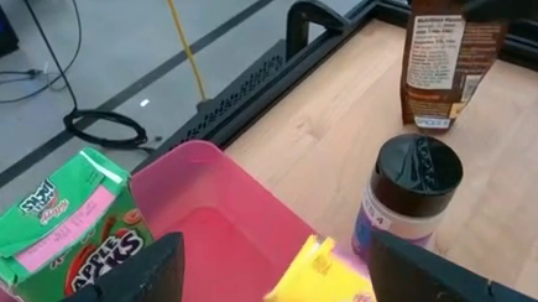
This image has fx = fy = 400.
> State which side of the image the pink tray at pixel column 199, row 197 should be moved toward to align with the gripper.
right
> Given the green box at pixel column 73, row 230, is the pink tray at pixel column 199, row 197 left or right of it in the image?
right
